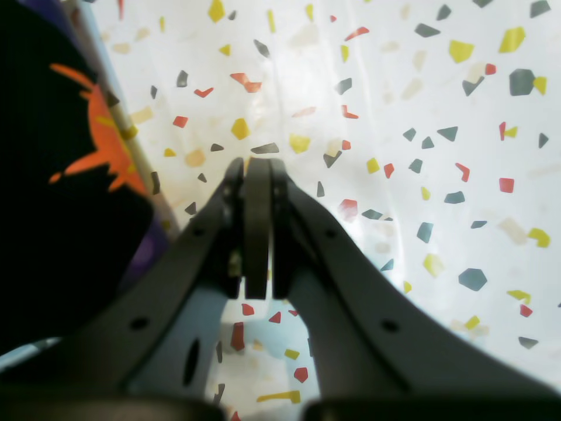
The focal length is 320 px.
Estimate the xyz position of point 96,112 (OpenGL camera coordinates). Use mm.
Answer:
(-116, 62, -195)

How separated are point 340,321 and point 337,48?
0.548 feet

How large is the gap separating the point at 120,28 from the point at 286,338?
0.225 metres

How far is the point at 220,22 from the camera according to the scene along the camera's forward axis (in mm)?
190

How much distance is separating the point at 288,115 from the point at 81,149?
13.1 centimetres

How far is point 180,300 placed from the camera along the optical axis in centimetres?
6.2

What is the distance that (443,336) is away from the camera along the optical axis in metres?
0.057

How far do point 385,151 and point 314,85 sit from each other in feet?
0.184

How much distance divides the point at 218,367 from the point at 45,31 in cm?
24.3

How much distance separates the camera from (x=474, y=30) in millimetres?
177

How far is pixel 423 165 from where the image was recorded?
18.8 centimetres

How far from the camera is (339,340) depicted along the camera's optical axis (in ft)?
0.217

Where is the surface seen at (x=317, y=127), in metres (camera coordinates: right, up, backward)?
(0.021, 0.049, -0.191)

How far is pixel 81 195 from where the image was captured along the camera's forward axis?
19.1cm

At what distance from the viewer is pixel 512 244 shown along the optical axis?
0.617 ft

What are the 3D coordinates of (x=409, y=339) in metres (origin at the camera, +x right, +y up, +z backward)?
(0.022, -0.022, -0.056)

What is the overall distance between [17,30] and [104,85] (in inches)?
2.32

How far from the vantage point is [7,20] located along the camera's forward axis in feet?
0.615
